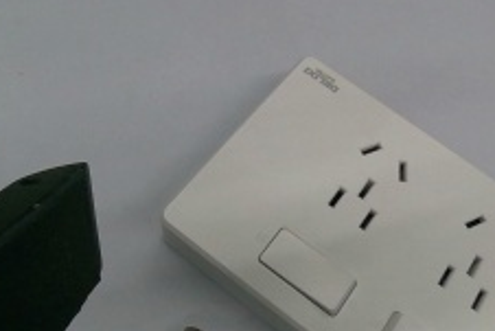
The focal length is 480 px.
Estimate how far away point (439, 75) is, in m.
0.218
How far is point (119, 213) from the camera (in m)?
0.172
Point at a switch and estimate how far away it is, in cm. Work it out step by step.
Position in the image: (290, 257)
Endpoints: (272, 243), (345, 299)
Span in the image = √((345 − 272)² + (299 − 243)²) = 92 px
Physical span ≈ 2.8 cm
Depth = focal length × physical span ÷ span in the image = 480 × 2.8 ÷ 92 = 14.6 cm
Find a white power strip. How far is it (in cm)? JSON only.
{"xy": [371, 244], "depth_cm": 15.5}
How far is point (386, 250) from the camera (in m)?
0.155
